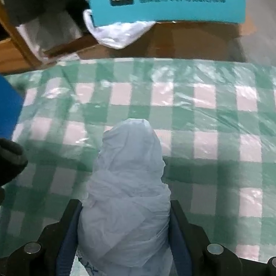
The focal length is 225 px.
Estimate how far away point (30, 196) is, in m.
0.28
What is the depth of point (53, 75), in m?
0.34
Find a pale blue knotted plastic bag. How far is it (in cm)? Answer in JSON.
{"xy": [128, 201], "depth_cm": 9.7}
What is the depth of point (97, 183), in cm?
10.5
